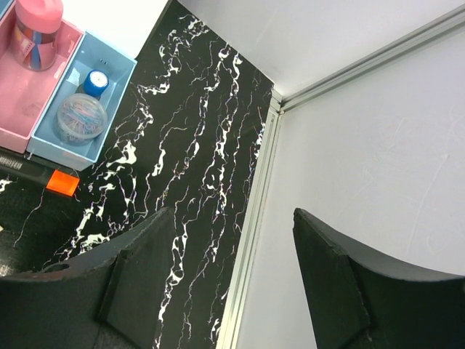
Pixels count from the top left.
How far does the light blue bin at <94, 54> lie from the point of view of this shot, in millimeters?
411 mm.

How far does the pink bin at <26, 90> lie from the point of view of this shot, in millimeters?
384 mm.

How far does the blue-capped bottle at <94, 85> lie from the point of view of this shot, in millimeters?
380 mm.

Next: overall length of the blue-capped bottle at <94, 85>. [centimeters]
3.6 cm.

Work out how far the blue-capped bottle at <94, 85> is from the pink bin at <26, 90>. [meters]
0.096 m.

